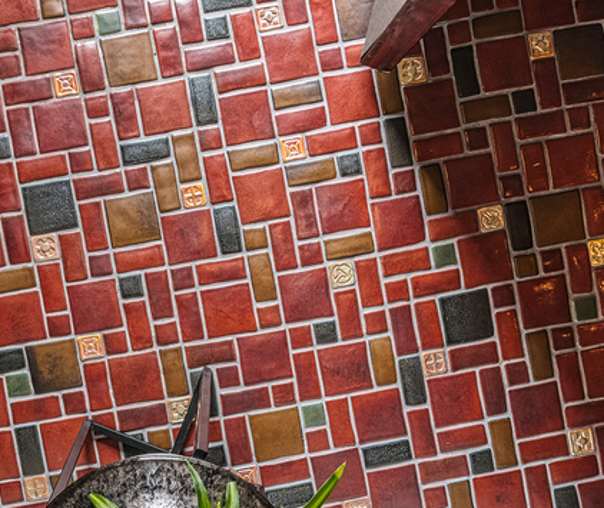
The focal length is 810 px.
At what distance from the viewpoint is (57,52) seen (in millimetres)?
2323

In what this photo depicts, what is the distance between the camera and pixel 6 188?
2303 millimetres

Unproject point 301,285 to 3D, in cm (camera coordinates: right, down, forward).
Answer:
(0, 9, 235)

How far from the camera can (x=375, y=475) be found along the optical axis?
233cm

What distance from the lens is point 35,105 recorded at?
2.31 metres

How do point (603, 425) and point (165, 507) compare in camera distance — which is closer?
point (165, 507)

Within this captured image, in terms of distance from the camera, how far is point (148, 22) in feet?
7.66

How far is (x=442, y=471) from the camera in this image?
7.71ft

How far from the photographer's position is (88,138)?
2315mm

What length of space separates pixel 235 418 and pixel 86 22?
121 cm

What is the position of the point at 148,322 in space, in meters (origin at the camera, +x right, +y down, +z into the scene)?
(-0.44, 0.20, 2.31)

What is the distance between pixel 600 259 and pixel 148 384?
53.4 inches

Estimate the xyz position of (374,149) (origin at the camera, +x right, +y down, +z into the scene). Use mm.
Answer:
(206, -298, 2367)

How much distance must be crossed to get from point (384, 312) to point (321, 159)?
0.48 metres

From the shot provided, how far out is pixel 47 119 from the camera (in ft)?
7.59

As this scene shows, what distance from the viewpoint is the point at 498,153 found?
2.38 metres

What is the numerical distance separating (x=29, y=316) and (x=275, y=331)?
0.71m

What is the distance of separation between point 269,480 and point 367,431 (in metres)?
0.32

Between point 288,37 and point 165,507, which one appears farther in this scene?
point 288,37

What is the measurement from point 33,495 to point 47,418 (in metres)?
0.22

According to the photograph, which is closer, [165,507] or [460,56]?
[165,507]
